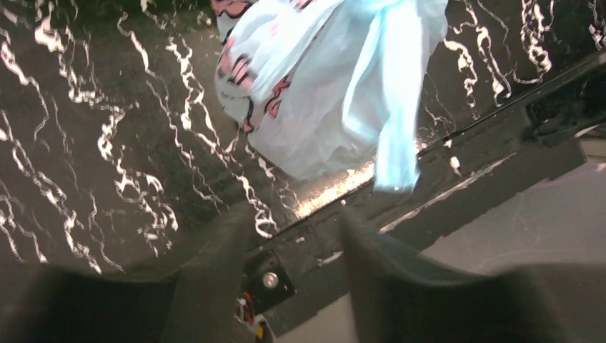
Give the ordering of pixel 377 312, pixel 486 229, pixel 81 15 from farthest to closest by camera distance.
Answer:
pixel 486 229 > pixel 81 15 > pixel 377 312

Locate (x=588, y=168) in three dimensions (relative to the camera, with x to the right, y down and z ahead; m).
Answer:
(0.427, -0.008, 0.447)

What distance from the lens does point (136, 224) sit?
0.395 metres

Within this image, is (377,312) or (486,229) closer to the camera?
(377,312)

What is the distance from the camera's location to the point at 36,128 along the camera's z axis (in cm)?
37.9

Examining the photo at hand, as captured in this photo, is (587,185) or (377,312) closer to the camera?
(377,312)

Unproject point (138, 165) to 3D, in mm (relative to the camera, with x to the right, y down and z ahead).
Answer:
(-202, -12, 392)

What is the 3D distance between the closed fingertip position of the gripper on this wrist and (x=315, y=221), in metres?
0.272

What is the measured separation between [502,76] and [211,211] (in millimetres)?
443

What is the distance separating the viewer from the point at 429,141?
0.424 meters

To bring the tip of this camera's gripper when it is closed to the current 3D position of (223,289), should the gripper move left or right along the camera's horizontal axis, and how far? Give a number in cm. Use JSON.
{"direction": "left", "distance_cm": 2.1}

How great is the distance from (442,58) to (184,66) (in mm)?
346

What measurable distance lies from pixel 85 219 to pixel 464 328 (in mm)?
454

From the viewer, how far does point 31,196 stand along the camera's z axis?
1.253 feet

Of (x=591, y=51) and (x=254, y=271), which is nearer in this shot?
(x=254, y=271)

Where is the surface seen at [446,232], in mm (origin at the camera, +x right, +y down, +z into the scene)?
(210, 82, 432)

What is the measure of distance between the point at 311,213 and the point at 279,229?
4.7 cm

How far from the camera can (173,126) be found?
393 mm

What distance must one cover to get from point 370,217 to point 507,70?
28.4 cm

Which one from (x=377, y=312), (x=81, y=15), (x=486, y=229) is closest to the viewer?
(x=377, y=312)

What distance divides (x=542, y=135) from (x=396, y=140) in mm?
404

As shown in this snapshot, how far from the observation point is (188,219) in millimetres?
400

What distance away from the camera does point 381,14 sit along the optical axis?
0.171m

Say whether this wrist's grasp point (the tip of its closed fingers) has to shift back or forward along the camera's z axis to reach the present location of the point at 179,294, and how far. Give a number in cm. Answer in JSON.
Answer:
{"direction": "back", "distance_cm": 8.7}

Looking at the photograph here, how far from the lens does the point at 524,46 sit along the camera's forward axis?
0.430 meters

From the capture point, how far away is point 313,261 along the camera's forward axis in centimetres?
41.8

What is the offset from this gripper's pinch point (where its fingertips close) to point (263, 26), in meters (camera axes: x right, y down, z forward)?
(-0.019, -0.111, 0.043)
